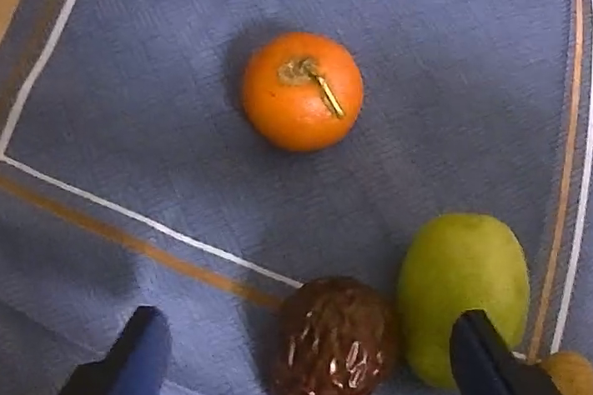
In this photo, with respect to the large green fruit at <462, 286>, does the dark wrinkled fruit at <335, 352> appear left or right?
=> left
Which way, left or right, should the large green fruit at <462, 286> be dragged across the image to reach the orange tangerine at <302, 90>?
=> left
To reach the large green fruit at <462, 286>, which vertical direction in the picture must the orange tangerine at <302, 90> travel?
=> down
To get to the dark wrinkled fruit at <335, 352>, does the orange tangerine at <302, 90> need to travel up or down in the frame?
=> down
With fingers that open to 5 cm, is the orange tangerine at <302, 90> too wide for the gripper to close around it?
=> No.
